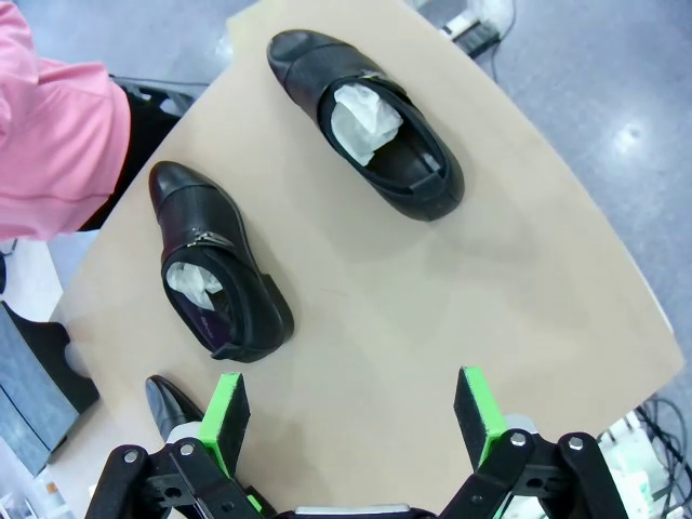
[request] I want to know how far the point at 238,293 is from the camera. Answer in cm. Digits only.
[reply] 35.7
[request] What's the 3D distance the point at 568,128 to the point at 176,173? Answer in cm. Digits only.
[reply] 116.5
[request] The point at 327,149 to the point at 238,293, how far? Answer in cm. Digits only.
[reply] 17.3
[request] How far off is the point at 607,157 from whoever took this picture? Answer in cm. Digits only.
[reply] 102.6
